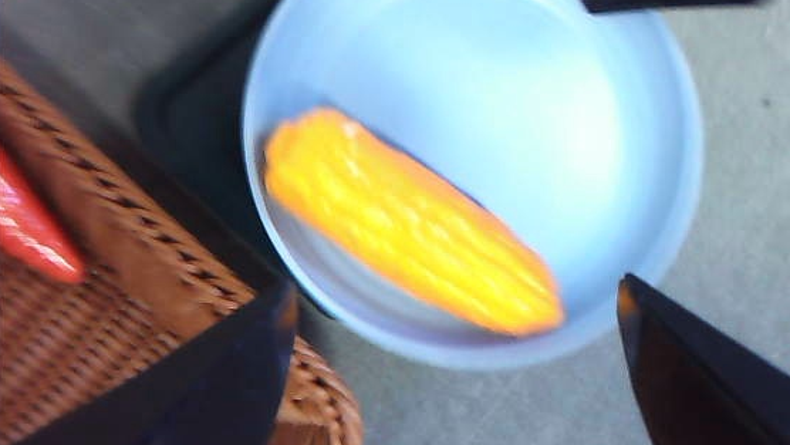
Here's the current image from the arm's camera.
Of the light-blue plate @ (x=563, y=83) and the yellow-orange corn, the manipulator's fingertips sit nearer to the yellow-orange corn.
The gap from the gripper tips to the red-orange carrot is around 245 millimeters.
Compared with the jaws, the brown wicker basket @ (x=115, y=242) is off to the left.
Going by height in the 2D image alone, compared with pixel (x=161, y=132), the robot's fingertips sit lower.
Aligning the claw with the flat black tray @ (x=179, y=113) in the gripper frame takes 144 millimeters to the left and 32 millimeters down.
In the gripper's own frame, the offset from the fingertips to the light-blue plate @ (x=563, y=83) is 54 millimeters to the right, 21 millimeters down and 227 millimeters forward.
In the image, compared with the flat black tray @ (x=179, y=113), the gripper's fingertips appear lower.
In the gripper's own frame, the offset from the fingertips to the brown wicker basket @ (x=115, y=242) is 150 millimeters to the left, 69 millimeters down and 142 millimeters forward.
